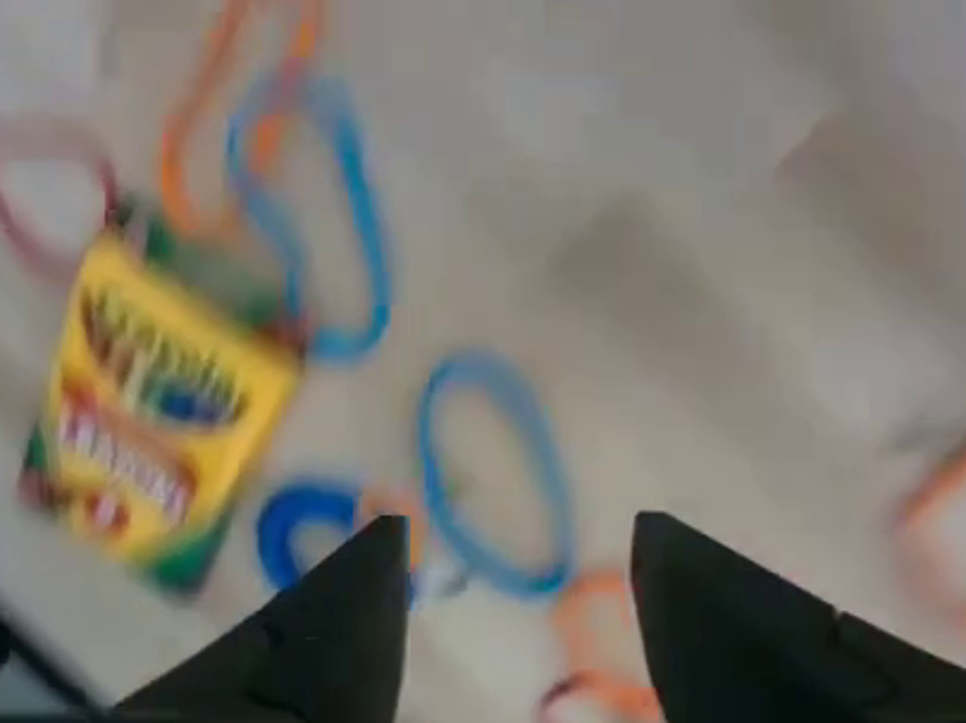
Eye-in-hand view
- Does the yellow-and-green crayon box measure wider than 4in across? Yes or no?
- no
